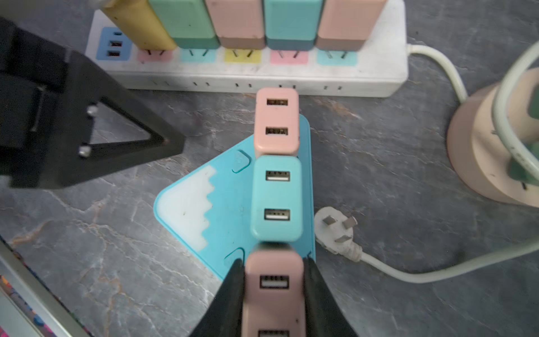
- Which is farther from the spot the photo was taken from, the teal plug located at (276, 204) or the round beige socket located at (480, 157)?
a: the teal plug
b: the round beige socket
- b: the round beige socket
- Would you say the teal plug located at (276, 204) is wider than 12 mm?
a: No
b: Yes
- b: Yes
